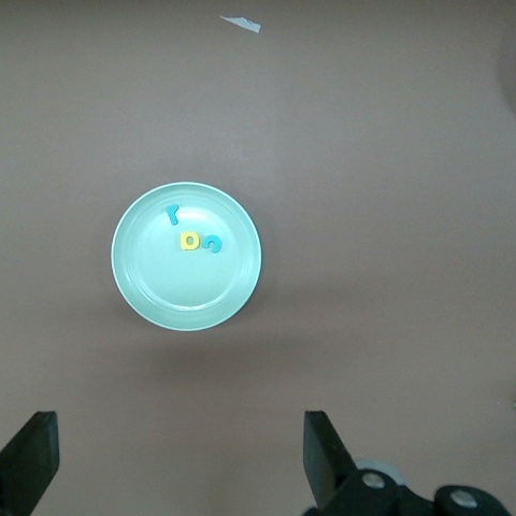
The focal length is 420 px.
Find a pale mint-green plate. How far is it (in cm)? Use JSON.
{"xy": [187, 290], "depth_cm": 57.3}
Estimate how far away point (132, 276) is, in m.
0.569
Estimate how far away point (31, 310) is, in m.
0.590
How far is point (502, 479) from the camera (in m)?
0.602
